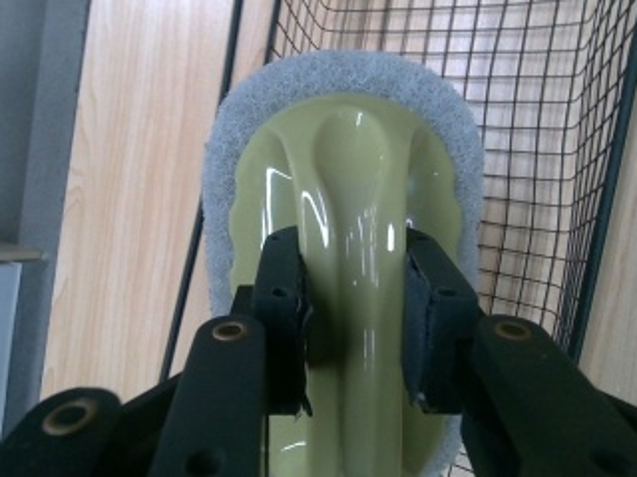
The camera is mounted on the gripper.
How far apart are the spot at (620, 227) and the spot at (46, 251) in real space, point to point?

Around 1.435 m, point to point.

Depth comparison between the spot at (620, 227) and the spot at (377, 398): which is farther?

The spot at (620, 227) lies farther out.

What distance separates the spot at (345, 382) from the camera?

Its depth is about 0.088 m.

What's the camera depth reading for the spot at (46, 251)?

Estimated at 1.272 m.

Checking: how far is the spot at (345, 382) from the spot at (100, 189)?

0.340 m or so.

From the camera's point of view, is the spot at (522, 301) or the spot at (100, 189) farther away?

The spot at (100, 189) is farther.

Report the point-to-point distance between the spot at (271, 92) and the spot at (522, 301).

Estimated: 0.187 m.

